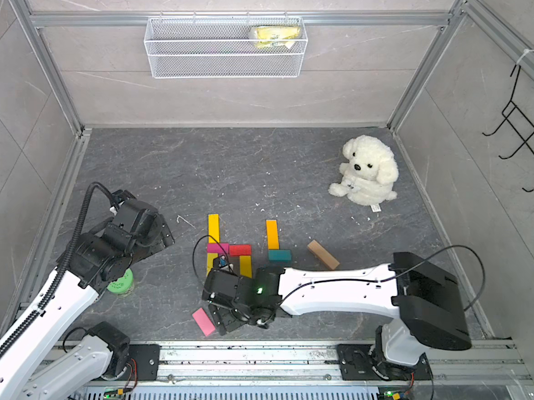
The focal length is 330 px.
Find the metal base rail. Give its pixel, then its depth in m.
(185, 375), 0.743 m
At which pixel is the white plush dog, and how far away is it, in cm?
(369, 175), 91.0 cm
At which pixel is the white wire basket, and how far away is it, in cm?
(248, 46), 91.3 cm
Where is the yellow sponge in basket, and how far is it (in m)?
(263, 35), 0.872 m
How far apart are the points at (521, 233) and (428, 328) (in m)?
0.552
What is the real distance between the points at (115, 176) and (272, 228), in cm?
53.4
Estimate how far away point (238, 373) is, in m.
0.742
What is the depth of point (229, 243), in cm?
93.6
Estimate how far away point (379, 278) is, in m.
0.467
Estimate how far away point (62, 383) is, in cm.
52.9
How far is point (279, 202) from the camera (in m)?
1.027
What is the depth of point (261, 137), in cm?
120.4
